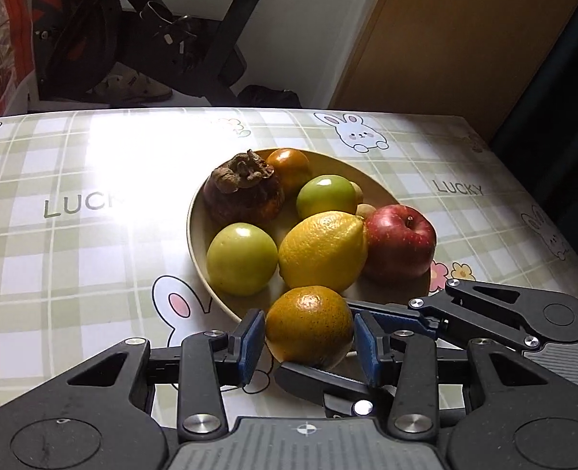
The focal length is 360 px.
The actual distance between the spot at pixel (255, 386) and the apple at (400, 242) is close to 5.4 in.
The actual distance between the lemon at (323, 251) and the bowl at (200, 254) is close to 3.3 in.
The actual distance between the spot at pixel (27, 274) and the dark mangosteen at (244, 190) is close to 6.8 in.
The actual distance between the spot at pixel (441, 170) and the spot at pixel (302, 50) is close to 37.0 in.
